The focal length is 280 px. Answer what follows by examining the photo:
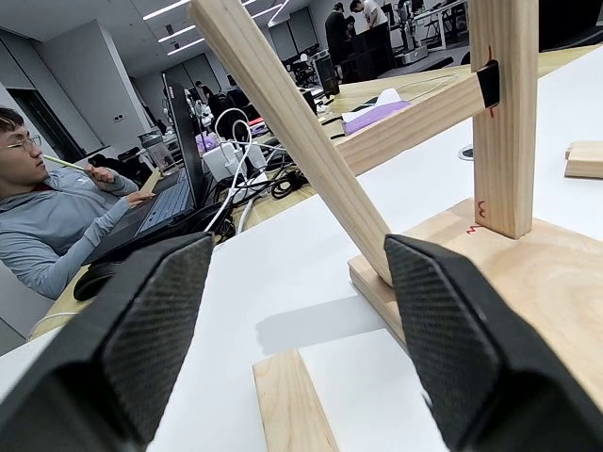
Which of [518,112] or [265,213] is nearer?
[518,112]

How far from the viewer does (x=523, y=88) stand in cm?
18.0

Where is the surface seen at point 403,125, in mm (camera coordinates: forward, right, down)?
(181, 67, -68)

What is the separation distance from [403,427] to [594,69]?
2.194 feet

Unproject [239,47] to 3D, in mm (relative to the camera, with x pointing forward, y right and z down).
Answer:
(133, -27, -86)

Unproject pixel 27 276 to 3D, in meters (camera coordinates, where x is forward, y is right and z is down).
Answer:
(0.837, -0.801, 0.130)

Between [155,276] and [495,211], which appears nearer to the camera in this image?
[155,276]

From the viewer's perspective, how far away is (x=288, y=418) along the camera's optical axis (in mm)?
183

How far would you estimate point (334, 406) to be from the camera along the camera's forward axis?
19.5 cm

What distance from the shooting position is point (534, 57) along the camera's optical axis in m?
0.175

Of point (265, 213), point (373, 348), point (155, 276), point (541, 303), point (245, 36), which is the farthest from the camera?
point (265, 213)

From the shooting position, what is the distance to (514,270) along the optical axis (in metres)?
0.196

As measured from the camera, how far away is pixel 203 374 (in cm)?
26.6

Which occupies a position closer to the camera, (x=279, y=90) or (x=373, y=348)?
(x=279, y=90)

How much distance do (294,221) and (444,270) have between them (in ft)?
1.286

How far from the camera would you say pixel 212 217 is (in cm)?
54.9

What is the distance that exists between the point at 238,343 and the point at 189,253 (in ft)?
0.739

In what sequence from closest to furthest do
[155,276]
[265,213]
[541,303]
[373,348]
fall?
[155,276] < [541,303] < [373,348] < [265,213]

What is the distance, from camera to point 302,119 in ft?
0.495

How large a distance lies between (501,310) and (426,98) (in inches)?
6.60

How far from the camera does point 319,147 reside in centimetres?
15.9

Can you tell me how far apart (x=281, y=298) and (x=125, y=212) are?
0.883m

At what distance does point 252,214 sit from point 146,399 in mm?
535
